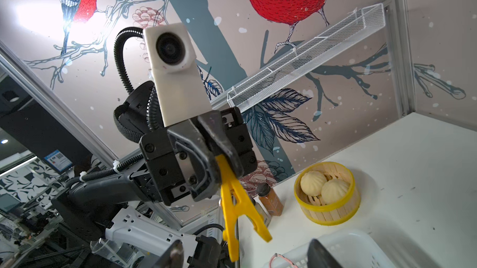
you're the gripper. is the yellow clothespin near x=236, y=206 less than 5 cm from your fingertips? Yes
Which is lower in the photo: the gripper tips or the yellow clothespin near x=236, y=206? The gripper tips
